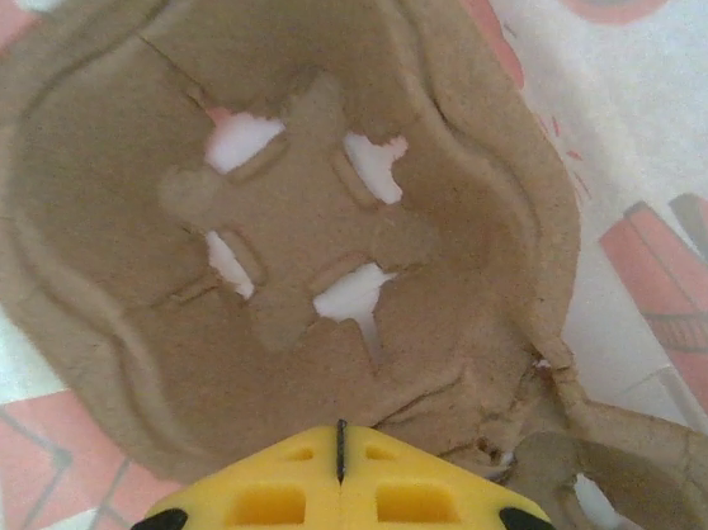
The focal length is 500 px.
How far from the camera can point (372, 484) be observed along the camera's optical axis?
69mm

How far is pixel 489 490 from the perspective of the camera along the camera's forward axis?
0.220 ft

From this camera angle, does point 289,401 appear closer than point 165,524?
No

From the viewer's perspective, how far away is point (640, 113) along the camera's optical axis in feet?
0.439

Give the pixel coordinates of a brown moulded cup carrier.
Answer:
[98,213]

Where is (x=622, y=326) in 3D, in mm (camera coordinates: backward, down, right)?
(-143, 17, 76)

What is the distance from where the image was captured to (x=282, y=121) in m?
0.138

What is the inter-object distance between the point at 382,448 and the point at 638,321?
0.099m

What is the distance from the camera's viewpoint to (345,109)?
0.137m

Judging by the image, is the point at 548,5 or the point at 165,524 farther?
the point at 548,5

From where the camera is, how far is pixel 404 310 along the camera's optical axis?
5.60 inches

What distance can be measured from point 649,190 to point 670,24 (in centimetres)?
4.2

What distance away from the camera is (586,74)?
0.435 ft

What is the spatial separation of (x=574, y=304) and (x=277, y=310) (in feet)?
0.278

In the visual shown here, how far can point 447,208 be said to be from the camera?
0.136 meters

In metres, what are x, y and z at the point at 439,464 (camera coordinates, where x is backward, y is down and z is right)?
(-0.074, 0.030, 0.013)

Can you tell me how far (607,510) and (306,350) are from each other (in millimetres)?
99

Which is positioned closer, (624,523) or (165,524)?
(165,524)
